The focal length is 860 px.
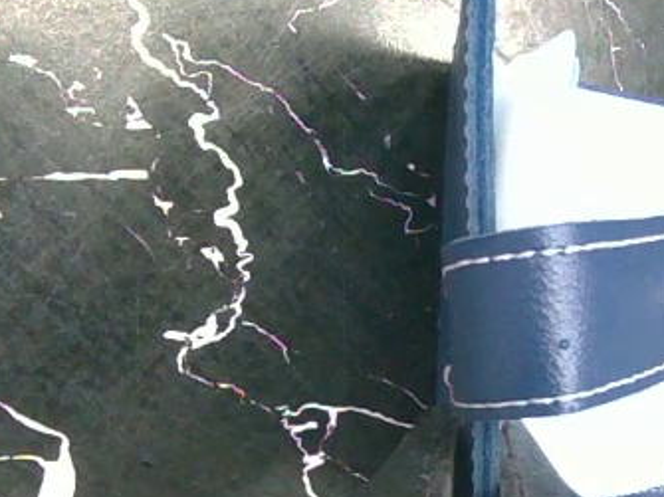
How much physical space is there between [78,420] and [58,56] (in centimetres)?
6.8

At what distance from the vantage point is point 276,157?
0.587 ft

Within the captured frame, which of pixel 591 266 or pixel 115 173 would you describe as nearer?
pixel 591 266

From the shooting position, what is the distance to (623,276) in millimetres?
97

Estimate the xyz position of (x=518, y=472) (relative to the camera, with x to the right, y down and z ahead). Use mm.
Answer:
(24, 29, 106)

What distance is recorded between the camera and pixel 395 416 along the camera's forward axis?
0.645 feet

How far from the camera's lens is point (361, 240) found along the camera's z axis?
0.188m

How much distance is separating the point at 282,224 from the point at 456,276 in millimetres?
83

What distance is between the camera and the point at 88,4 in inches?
6.47

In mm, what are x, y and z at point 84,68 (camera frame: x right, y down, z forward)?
(-43, -32, 166)

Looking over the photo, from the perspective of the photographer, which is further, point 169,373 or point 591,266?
point 169,373

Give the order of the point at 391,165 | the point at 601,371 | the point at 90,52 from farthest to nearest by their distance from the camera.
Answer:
the point at 391,165
the point at 90,52
the point at 601,371

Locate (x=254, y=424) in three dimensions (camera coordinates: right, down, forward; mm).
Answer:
(-16, 38, 187)

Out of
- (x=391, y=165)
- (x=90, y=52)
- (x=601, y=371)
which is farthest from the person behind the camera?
(x=391, y=165)

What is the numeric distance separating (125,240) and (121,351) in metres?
0.022

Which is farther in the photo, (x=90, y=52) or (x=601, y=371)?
(x=90, y=52)

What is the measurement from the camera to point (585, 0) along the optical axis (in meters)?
0.195

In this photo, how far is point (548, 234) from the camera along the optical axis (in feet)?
0.316

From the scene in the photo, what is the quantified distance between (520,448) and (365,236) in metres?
0.082

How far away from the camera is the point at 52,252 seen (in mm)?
169

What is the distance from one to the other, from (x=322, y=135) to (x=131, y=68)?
0.038 meters

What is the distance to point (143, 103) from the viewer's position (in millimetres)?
170
